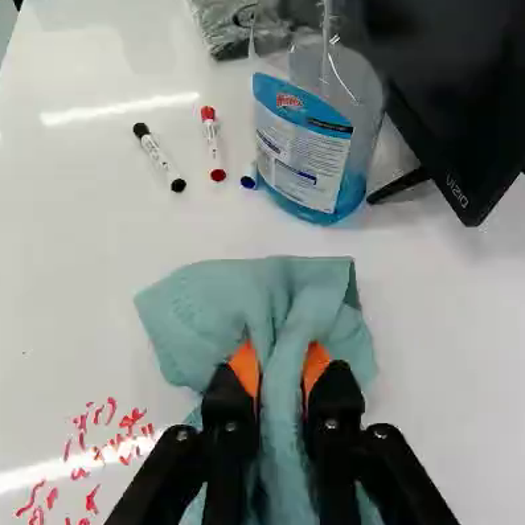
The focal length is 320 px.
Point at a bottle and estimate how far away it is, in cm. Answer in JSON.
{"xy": [316, 87], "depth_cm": 21.0}
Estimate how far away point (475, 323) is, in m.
0.257
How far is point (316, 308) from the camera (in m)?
0.158
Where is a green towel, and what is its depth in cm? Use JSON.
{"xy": [284, 302], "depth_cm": 16.3}
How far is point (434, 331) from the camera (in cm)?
25.4
